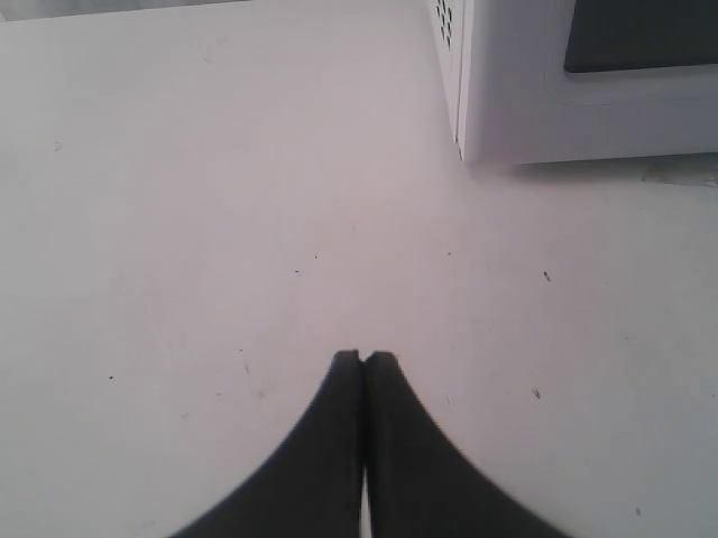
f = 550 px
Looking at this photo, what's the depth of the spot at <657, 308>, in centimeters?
28 cm.

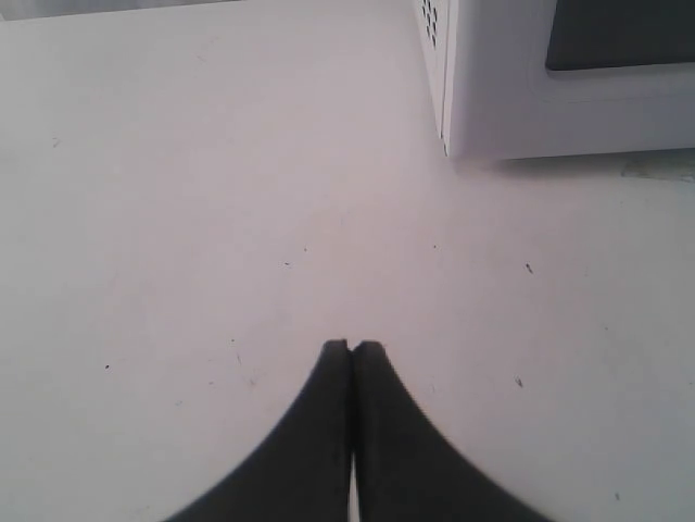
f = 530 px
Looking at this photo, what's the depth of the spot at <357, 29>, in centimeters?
58 cm.

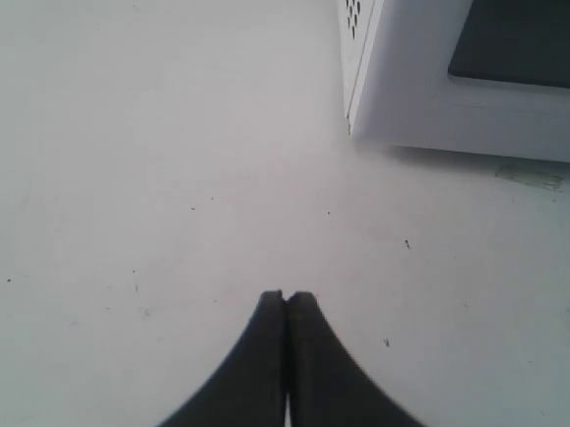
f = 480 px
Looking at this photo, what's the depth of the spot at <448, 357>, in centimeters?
25 cm.

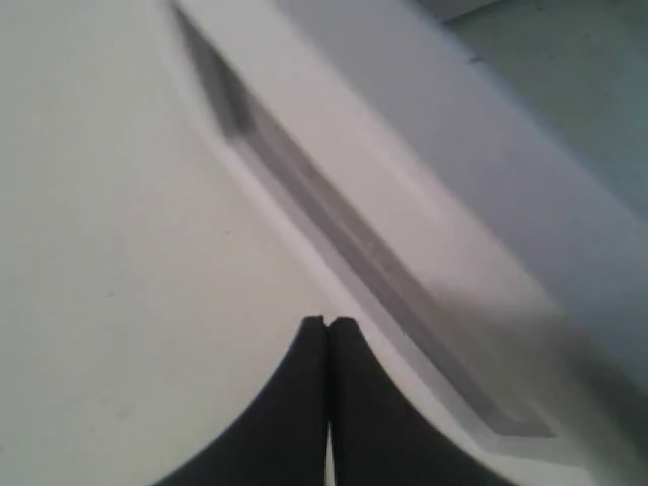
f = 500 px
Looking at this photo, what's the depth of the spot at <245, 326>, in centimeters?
34 cm.

